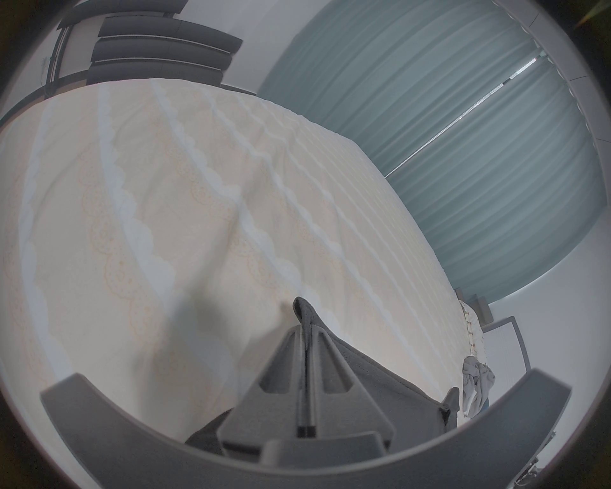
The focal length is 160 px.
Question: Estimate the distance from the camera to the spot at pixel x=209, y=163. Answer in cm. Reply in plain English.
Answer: The depth is 13.2 cm.

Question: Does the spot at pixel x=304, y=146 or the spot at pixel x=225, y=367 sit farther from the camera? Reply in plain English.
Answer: the spot at pixel x=304, y=146

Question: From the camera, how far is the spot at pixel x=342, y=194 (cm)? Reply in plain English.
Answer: That's 29.5 cm.

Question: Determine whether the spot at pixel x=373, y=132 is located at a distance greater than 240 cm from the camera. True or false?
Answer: False

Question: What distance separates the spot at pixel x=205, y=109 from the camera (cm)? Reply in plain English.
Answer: Approximately 16.5 cm.

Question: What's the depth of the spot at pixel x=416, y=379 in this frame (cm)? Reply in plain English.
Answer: About 16.9 cm.

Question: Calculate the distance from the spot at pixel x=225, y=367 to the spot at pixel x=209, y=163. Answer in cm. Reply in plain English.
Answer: Looks like 16.2 cm.

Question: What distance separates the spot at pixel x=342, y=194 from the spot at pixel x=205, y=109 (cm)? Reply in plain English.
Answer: Roughly 26.2 cm.

